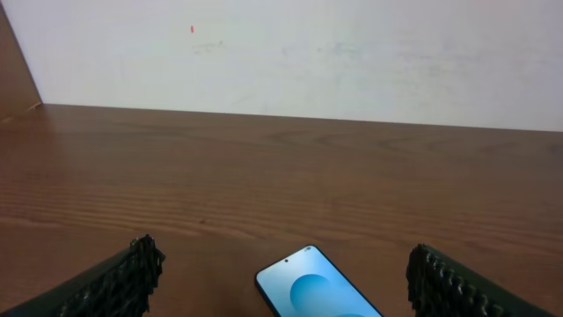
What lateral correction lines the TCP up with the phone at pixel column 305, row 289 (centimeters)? 2.0 right
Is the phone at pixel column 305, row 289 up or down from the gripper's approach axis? down
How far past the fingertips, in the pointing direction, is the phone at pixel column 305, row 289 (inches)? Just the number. 4.3
